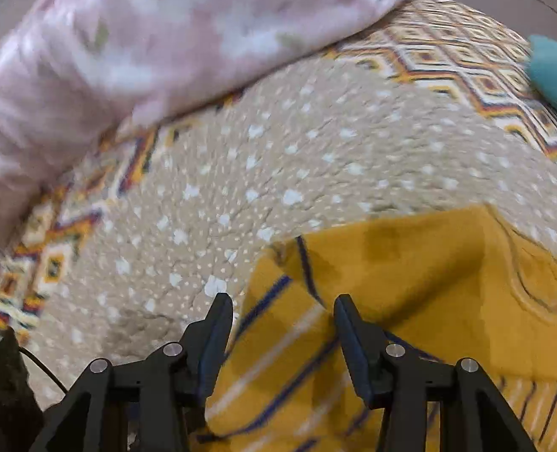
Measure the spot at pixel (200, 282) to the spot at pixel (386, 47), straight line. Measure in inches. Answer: 18.3 inches
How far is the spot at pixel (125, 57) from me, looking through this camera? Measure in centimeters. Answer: 21.8 centimeters
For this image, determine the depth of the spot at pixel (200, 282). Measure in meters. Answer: 0.191 meters
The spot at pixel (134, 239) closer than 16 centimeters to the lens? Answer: no
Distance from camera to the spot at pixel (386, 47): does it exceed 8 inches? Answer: yes
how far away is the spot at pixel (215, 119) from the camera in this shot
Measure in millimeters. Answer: 285 millimeters
